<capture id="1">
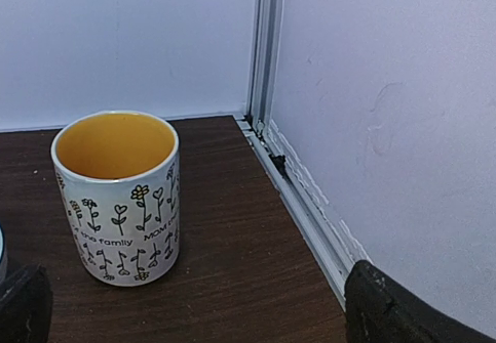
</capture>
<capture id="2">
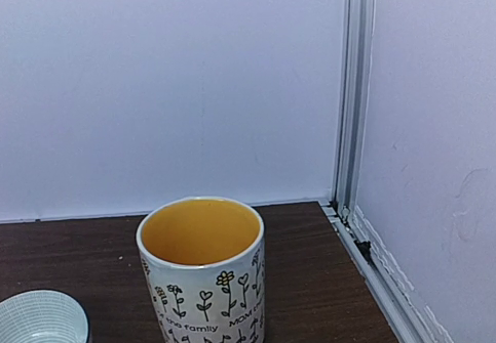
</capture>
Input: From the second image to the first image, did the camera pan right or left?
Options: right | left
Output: right
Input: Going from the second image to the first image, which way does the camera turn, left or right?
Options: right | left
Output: right
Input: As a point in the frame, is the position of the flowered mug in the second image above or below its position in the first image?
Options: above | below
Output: below
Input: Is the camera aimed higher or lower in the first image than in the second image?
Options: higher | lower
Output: lower
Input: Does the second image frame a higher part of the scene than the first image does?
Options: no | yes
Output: yes
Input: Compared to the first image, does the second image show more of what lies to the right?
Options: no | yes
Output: no
